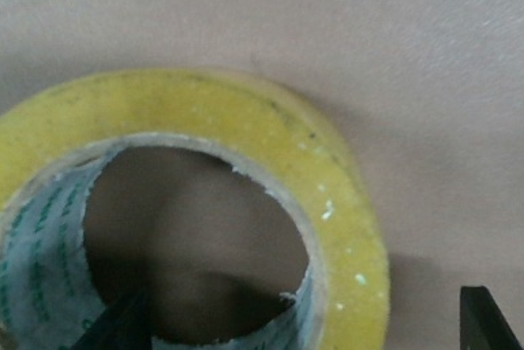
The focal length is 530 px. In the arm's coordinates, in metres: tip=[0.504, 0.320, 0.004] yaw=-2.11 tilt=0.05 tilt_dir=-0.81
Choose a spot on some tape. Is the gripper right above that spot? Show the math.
Tape: pixel (4, 295)
Going straight down, the gripper lands at: (305, 298)
Gap right in the image: about -0.074 m
Gap up in the image: about 0.015 m
Image right, in the arm's axes = (cos(yaw), sin(yaw)) = (cos(-2.11), sin(-2.11)) = (-0.513, -0.858)
Image up, in the arm's axes = (-sin(yaw), cos(yaw)) = (0.858, -0.513)
Move = gap right * image right + gap up * image up = -0.074 * (-0.513, -0.858) + 0.015 * (0.858, -0.513) = (0.051, 0.056) m
New position = tip + move = (0.504, 0.320) + (0.051, 0.056) = (0.555, 0.376) m
Distance to move = sqrt(0.051^2 + 0.056^2) = 0.076 m
Lined up (within 0.02 m)? 0.076 >= 0.02, so no
